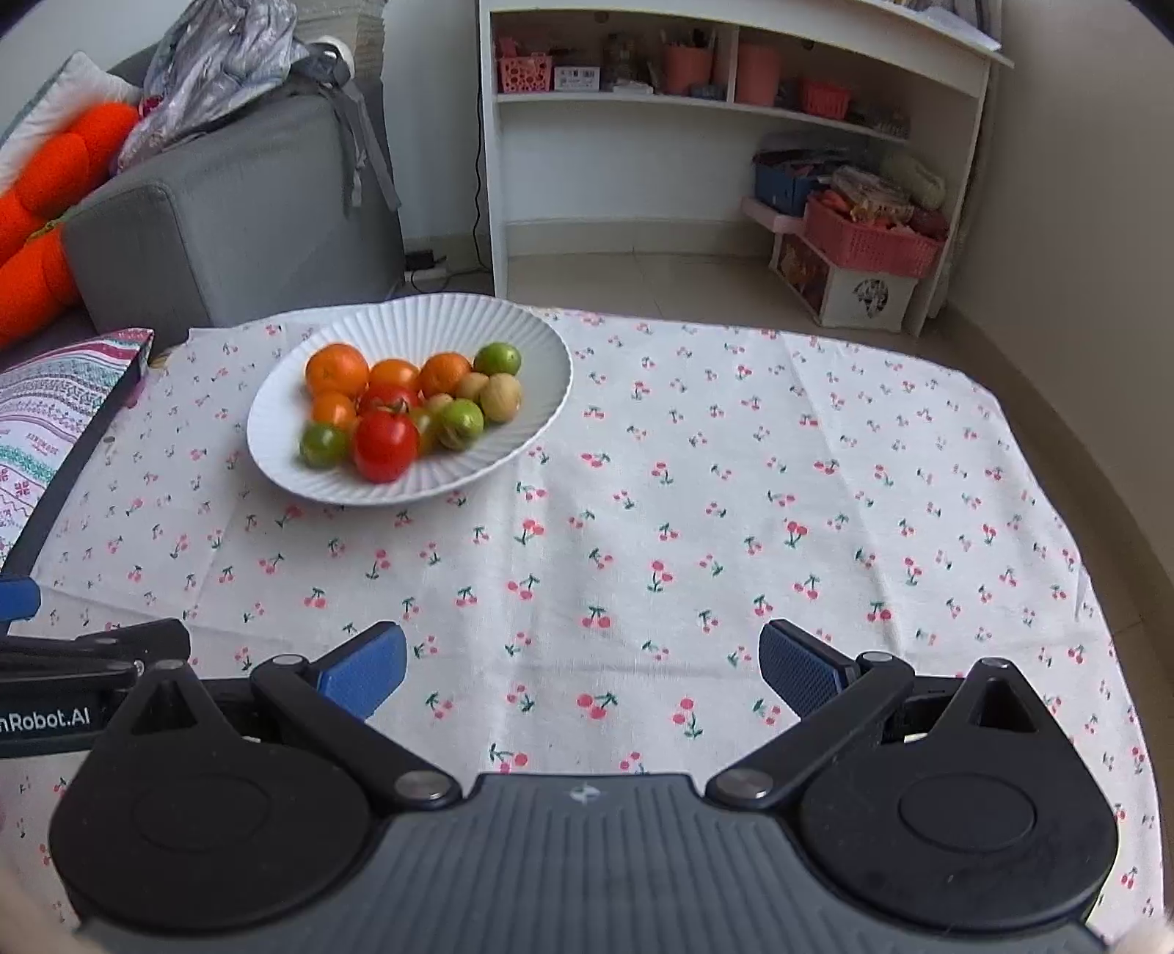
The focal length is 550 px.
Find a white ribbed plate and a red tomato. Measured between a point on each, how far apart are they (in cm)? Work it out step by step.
White ribbed plate: at (422, 326), depth ≈ 37.9 cm
Red tomato: at (385, 445), depth ≈ 26.6 cm
Difference in the image plane ≈ 10.2 cm
Depth difference = 37.9 - 26.6 = 11.3 cm
Straight-line distance = √(difference in the image plane² + depth difference²) = √(10.2² + 11.3²) = 15.2 cm
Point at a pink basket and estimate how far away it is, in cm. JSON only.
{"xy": [853, 246], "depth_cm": 92.4}
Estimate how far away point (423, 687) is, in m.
0.234
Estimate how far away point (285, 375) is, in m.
0.331
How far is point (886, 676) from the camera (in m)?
0.078
